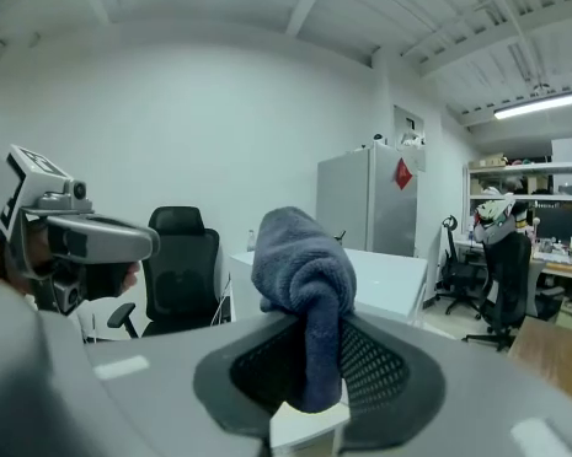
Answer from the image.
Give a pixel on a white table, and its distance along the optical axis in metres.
[385, 274], 0.35 m

